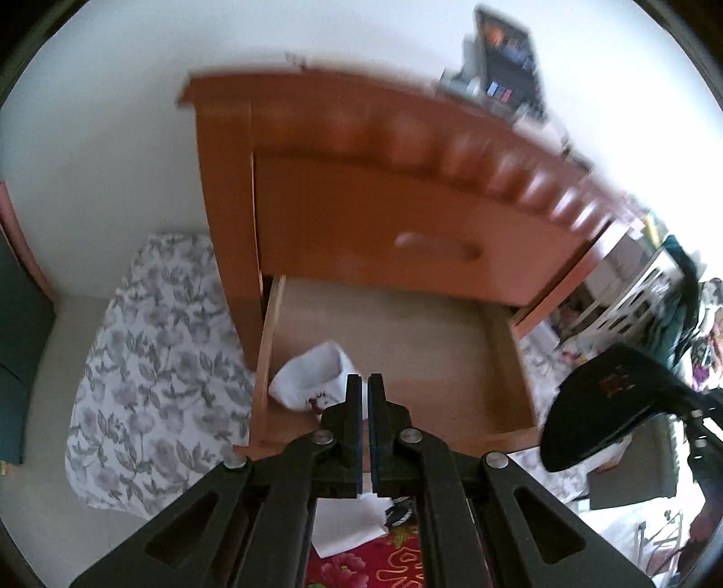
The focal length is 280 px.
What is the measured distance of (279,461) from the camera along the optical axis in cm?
6.8

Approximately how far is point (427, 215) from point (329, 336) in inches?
8.71

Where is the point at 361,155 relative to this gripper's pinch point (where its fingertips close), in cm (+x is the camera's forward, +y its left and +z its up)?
(5.9, -0.1, 15.4)

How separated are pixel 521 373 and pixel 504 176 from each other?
0.917 ft

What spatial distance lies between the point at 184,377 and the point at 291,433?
318 mm

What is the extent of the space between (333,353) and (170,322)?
0.443 m

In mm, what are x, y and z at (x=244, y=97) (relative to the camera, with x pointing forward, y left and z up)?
(126, 74, 136)

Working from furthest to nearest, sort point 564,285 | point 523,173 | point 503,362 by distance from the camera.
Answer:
point 503,362
point 564,285
point 523,173

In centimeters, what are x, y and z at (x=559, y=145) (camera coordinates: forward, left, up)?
(19.3, -20.6, 17.1)

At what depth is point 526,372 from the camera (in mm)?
345

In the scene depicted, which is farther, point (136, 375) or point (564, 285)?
point (136, 375)

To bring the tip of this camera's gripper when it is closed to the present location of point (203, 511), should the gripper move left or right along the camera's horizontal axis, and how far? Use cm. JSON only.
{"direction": "left", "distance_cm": 4.0}

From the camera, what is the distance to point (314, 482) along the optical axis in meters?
0.068

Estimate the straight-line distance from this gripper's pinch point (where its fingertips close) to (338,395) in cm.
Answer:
17.3

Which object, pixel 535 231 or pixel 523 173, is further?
pixel 535 231

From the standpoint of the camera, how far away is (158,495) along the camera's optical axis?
1.040 ft

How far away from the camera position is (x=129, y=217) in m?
0.593

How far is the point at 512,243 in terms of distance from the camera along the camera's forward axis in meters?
0.267

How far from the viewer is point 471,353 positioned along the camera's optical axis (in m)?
0.424

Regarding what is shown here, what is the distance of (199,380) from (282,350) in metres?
0.249

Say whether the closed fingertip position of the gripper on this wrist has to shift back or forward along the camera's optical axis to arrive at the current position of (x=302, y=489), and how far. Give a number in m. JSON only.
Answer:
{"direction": "back", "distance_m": 0.072}

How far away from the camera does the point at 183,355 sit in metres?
0.483

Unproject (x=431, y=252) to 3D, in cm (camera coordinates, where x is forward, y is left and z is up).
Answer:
(28.2, -7.6, 6.2)

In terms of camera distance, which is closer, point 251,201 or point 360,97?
point 360,97

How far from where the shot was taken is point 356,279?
0.316 metres

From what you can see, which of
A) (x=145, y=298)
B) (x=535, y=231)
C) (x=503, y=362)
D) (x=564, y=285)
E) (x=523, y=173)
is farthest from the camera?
(x=145, y=298)

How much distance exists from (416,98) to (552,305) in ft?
1.196
